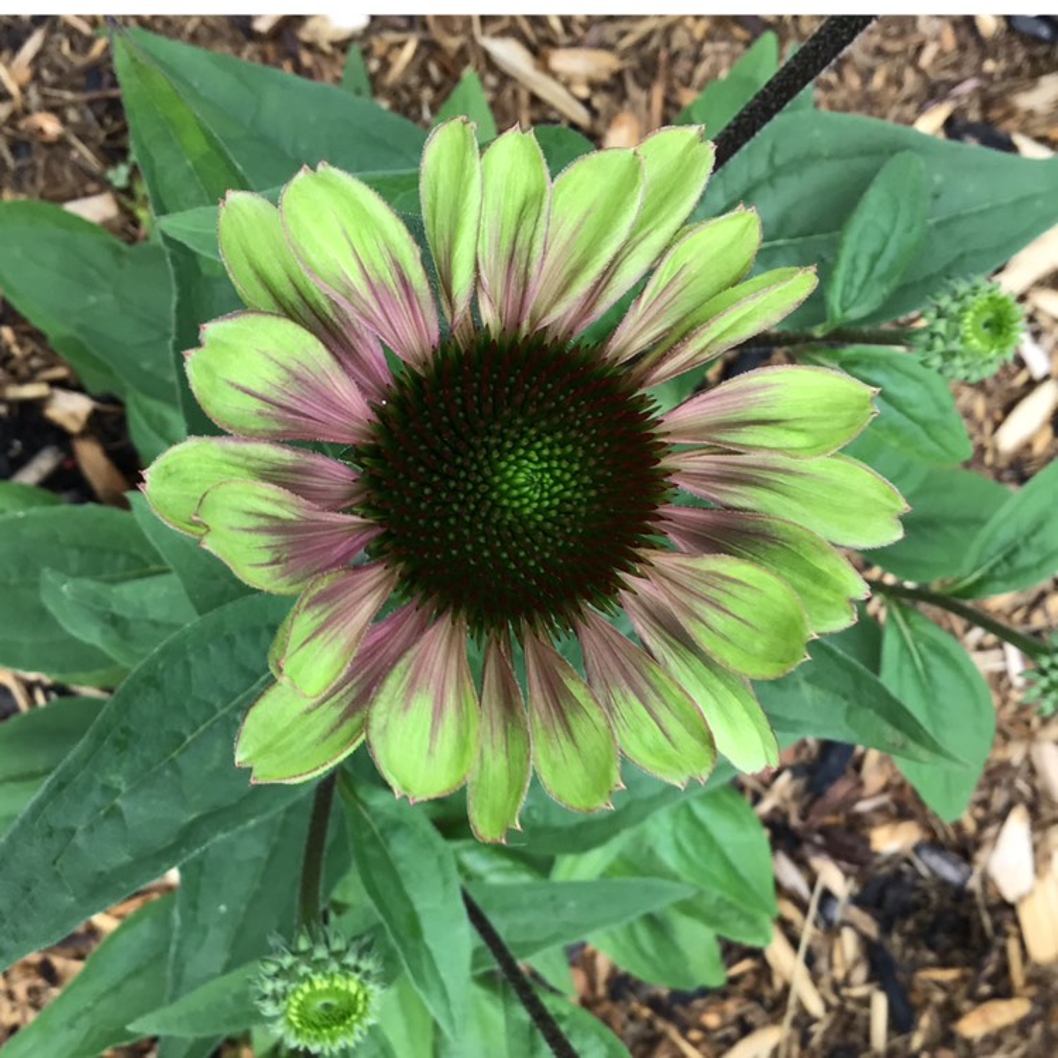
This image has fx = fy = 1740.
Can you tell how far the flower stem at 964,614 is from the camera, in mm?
Roughly 249 mm
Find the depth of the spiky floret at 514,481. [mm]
Roughly 193 mm
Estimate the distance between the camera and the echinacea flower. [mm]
Roughly 193 mm
